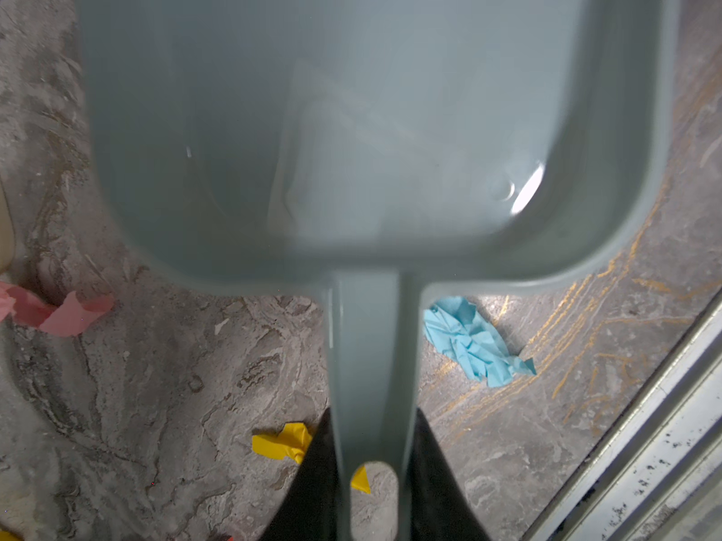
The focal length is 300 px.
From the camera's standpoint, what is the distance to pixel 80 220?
203mm

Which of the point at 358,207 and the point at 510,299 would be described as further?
the point at 510,299

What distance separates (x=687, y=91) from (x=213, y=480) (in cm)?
36.7

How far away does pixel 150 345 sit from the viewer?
22.2cm

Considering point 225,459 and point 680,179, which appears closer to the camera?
point 680,179

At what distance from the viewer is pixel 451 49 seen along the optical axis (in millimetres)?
69

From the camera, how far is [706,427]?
0.163 metres

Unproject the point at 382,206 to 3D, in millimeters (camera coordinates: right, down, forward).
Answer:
(6, -15, 76)

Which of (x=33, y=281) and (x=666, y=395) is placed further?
(x=33, y=281)

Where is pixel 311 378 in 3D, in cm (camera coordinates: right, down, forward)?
(-3.2, 6.6, 20.5)

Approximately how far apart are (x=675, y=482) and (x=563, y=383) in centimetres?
9.0

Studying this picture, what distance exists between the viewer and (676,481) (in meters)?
0.176

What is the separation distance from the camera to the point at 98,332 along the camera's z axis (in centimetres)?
22.8

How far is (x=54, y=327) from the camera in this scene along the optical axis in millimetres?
205

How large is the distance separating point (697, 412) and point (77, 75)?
38.9cm

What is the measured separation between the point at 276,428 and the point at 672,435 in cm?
24.5

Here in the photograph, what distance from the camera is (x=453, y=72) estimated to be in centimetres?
7.0
